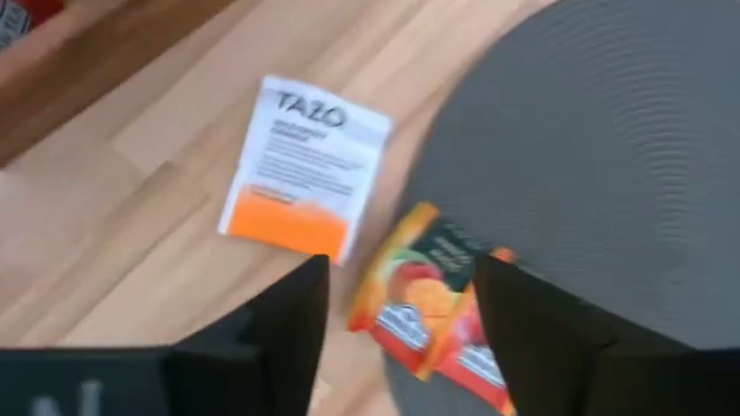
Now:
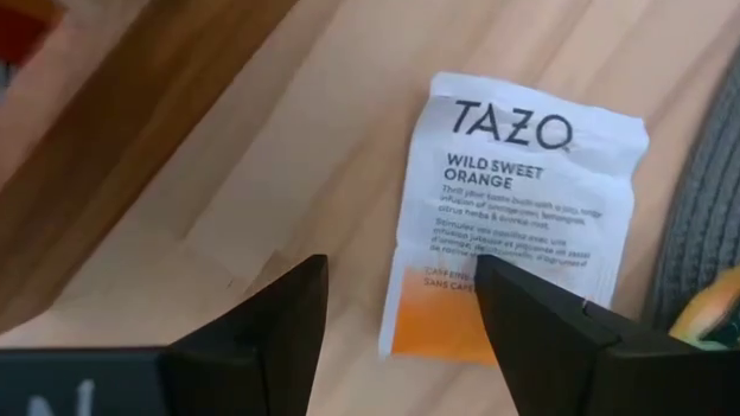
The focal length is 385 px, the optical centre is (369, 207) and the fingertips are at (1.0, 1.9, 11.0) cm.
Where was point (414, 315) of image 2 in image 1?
[245, 213]
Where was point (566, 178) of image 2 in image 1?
[340, 143]
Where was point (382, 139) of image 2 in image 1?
[242, 105]
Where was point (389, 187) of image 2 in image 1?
[240, 132]
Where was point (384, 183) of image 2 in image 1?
[238, 131]
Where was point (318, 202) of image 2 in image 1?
[195, 137]
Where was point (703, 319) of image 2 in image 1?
[408, 237]
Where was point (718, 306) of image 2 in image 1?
[415, 229]
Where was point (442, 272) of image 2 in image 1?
[263, 188]
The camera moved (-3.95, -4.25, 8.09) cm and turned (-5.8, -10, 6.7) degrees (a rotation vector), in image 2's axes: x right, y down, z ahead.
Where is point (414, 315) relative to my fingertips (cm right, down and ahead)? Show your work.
In image 1: (245, 213)
Lens distortion: small
Corrected for the turn = (245, 213) rotated by (5.8, 10, -6.7) degrees = (315, 185)
Shift in y = 185 - 315 = -130 px
Pixels from centre = 185 - 207 = -22 px
Depth = (focal length * move down - pixels from centre * move ahead) / shift = (385 * (-4.25) - (-22) * 8.09) / (-130) = (-1636.25 - (-177.98)) / (-130) = -1458.27 / (-130) = 11.2 cm
Right of the camera = (x - centre x) * depth / focal length = (414 - 369) * 11.2 / 385 = 1.3 cm
Down from the camera = (y - centre y) * depth / focal length = (315 - 207) * 11.2 / 385 = 3.1 cm
From the fingertips = (right, down, depth) - fingertips = (1.3, 3.1, 11.2) - (1.0, 1.9, 11.0) = (0.3, 1.2, 0.2) cm
Between the fingers? maybe
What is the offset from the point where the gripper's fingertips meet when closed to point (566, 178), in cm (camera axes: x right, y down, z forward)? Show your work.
In image 1: (340, 143)
Lens distortion: small
Corrected for the turn = (340, 143) rotated by (5.8, 10, -6.7) degrees = (398, 102)
Shift in x = 398 - 566 = -168 px
Pixels from centre = 398 - 369 = 29 px
Depth = (focal length * move right - pixels from centre * move ahead) / shift = (385 * (-3.95) - 29 * 8.09) / (-168) = (-1520.75 - 234.61) / (-168) = -1755.36 / (-168) = 10.4 cm
Right of the camera = (x - centre x) * depth / focal length = (566 - 369) * 10.4 / 385 = 5.3 cm
Down from the camera = (y - centre y) * depth / focal length = (178 - 207) * 10.4 / 385 = -0.8 cm
From the fingertips = (right, down, depth) - fingertips = (5.3, -0.8, 10.4) - (1.0, 1.9, 11.0) = (4.3, -2.7, -0.6) cm
Between the fingers? no
